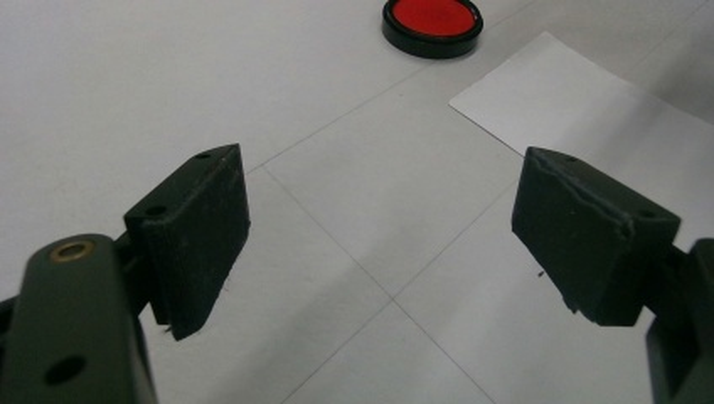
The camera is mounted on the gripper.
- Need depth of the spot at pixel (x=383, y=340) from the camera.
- The z-distance from the camera to the spot at pixel (x=383, y=340) is 13.8 cm.
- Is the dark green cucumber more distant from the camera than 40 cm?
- There isn't a dark green cucumber in this view.
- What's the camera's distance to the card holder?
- I can't find the card holder in this picture.
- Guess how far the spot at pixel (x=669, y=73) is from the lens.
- The estimated depth of the spot at pixel (x=669, y=73) from the camera is 24.6 cm.
